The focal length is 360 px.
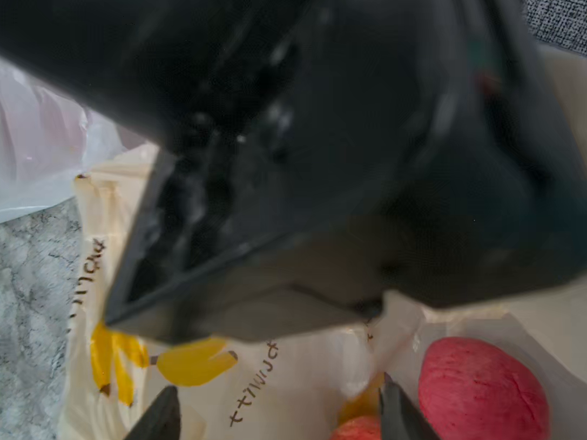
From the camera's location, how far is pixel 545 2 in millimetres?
435

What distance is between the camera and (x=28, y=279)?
0.409 m

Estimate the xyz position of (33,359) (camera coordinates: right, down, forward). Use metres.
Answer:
(-0.263, 0.130, 0.363)

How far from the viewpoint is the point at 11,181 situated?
43.0cm

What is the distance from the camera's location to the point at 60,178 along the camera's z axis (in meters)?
0.440

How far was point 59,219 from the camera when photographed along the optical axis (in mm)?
442

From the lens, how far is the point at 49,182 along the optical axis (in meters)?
0.439

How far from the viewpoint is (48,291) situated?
1.299 feet

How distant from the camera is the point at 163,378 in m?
0.184

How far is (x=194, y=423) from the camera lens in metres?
0.191

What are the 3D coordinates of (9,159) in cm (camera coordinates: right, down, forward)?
(-34.4, -6.8, 42.1)
